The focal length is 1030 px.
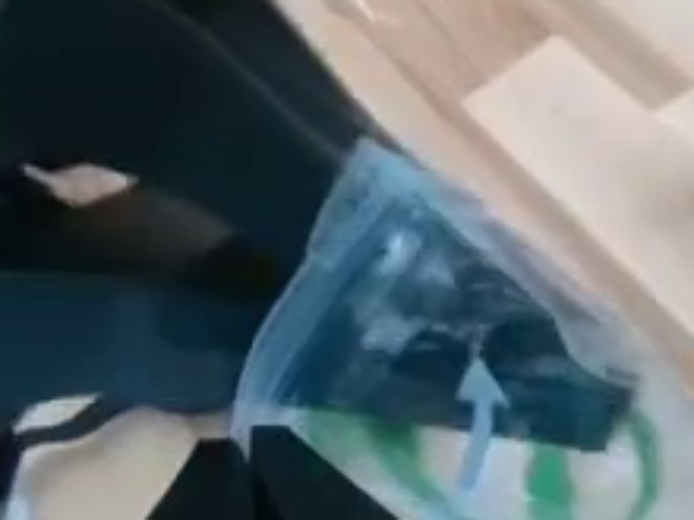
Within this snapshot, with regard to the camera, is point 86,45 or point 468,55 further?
point 468,55

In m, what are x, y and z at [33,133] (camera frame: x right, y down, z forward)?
(-0.034, -0.014, 0.109)

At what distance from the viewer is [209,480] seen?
88 millimetres

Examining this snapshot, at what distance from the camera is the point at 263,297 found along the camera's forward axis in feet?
0.400

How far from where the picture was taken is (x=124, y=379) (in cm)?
11.9

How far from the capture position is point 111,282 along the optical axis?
11.4 cm

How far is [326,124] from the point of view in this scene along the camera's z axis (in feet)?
0.415

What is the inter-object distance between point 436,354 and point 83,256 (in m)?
0.042

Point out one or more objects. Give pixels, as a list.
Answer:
- green band (541, 477)

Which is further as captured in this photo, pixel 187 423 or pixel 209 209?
pixel 187 423

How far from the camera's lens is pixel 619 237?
35.5cm

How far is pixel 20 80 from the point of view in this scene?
0.106 m

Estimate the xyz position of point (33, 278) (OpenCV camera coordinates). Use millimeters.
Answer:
(-35, 2, 111)

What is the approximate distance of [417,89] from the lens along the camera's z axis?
412 millimetres

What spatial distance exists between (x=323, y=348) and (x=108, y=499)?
27.3cm

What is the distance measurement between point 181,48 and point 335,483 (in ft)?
0.158

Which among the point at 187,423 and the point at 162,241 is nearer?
the point at 162,241

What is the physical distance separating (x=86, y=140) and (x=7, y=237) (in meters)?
0.018
